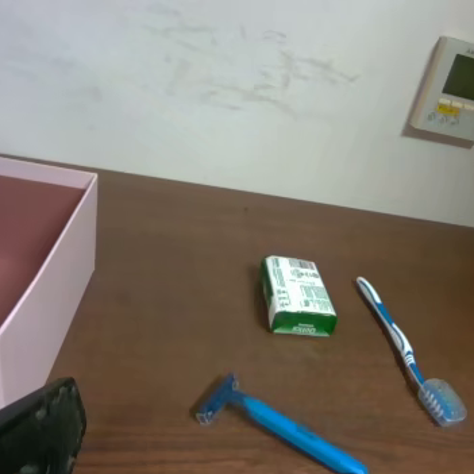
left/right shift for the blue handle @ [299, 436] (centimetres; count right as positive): 0.3
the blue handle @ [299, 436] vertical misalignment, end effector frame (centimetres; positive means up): -16.2
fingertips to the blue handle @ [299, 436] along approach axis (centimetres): 13.3
